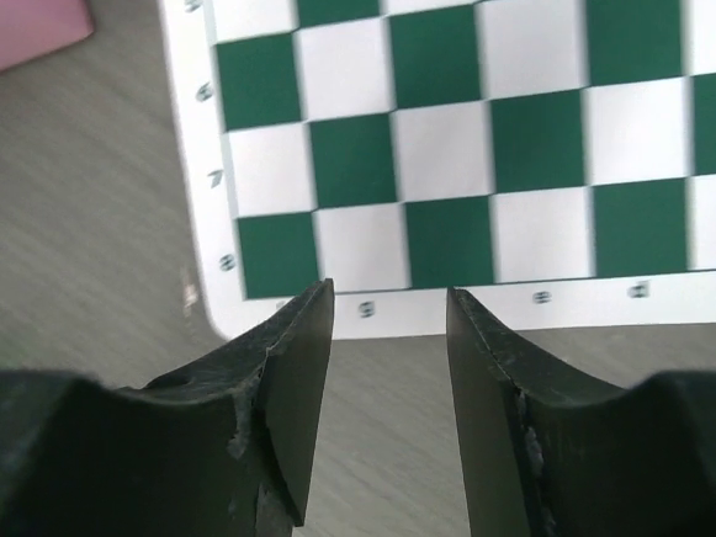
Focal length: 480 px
Tell me the sideways offset of the board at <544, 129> relative to the end effector. No need to be exact.

0.06 meters right

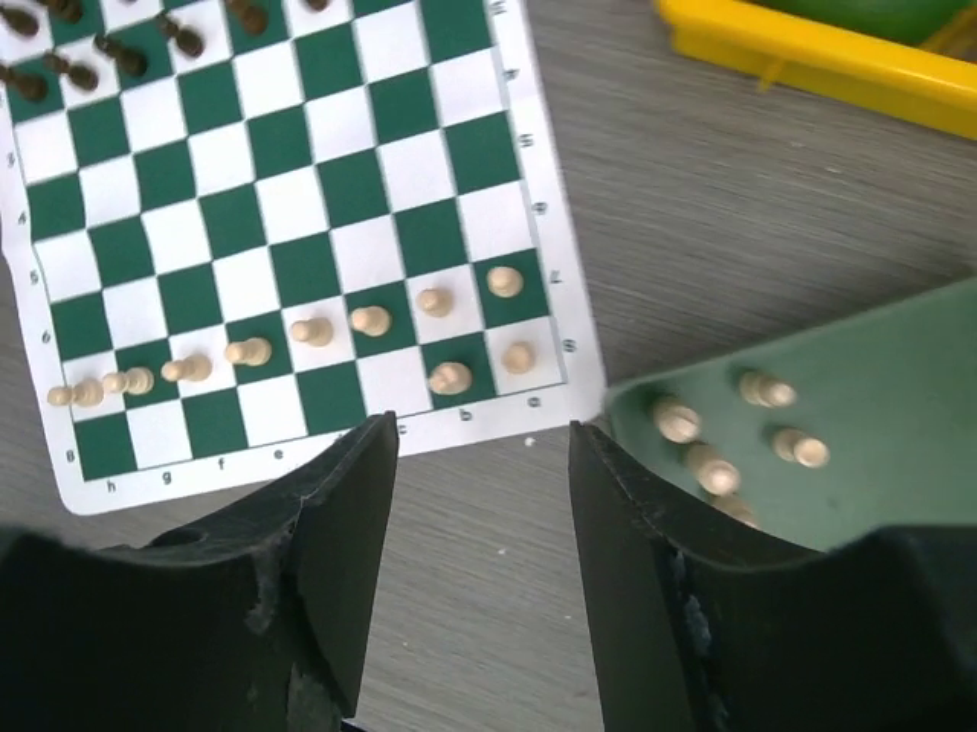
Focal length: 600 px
Tell me the sideways offset of the board at <347, 159> relative to the end effector. No need to be exact.

0.08 meters left

